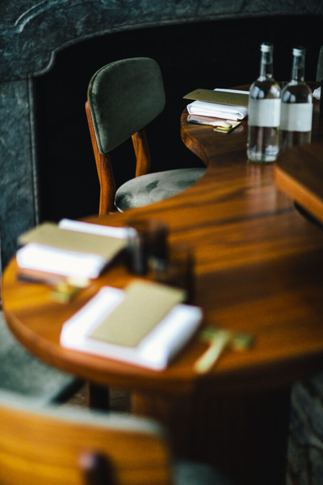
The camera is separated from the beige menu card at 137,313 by 1.47 m.
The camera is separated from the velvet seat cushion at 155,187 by 2.71 m.
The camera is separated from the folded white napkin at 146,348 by 1.41 m.
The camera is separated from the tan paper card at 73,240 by 1.67 m.
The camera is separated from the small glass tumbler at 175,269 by 1.53 m.
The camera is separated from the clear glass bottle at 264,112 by 2.04 m.
